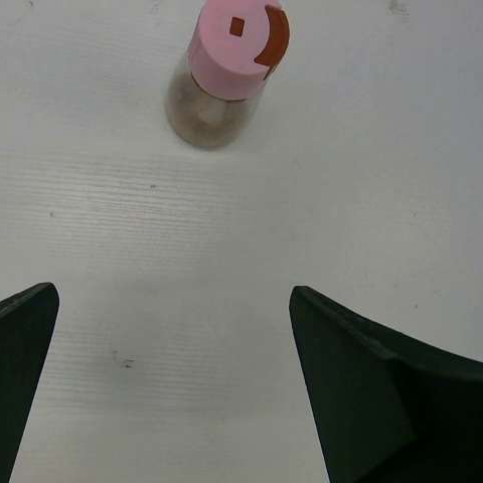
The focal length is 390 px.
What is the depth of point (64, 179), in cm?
28.0
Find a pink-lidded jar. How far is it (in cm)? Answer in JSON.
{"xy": [237, 47], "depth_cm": 18.9}
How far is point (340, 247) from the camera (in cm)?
30.6
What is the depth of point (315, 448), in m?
0.298
